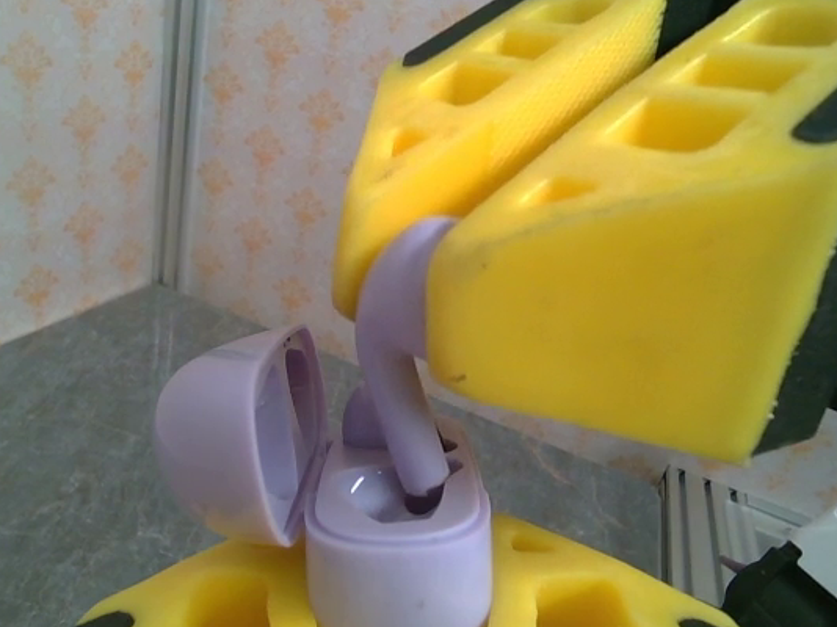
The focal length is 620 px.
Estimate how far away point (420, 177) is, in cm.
6.6
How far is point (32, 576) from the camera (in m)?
0.431
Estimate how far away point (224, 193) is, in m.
0.835
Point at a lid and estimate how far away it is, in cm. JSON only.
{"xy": [240, 413], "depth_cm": 6.2}
